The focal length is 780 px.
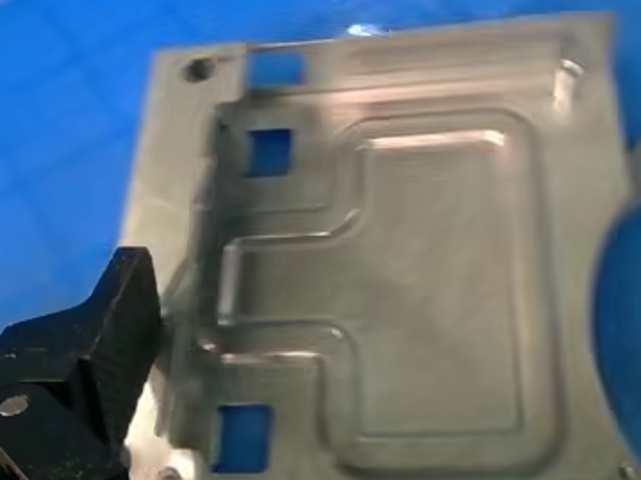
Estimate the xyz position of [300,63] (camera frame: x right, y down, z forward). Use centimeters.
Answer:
(-0.5, -4.8, 21.0)

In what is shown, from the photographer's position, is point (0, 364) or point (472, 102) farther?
point (472, 102)

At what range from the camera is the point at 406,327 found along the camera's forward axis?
0.179m

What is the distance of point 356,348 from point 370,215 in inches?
1.36

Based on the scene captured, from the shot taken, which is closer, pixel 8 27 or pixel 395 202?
pixel 395 202

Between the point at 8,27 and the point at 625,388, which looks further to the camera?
the point at 8,27

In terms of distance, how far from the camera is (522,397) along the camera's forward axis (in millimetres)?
168

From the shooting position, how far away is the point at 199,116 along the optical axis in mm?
198

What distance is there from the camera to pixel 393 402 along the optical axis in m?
0.171

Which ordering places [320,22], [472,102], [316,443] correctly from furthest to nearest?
[320,22], [472,102], [316,443]

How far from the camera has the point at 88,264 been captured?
0.698 feet

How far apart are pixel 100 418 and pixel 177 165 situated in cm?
8.3

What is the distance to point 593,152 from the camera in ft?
0.619

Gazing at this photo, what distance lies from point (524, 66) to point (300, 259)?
7.7 centimetres

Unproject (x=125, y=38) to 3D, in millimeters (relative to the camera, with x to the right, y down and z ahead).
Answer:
(-61, -64, 246)

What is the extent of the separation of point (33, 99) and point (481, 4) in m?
0.141

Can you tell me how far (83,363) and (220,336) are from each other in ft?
0.206

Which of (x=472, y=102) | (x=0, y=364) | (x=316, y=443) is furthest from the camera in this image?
(x=472, y=102)

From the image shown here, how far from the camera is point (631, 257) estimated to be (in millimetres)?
198

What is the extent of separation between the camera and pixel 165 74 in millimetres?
206

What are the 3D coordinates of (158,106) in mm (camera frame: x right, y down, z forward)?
(-42, -35, 202)

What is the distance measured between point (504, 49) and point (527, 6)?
0.152 ft

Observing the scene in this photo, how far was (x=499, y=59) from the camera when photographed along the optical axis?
200 mm
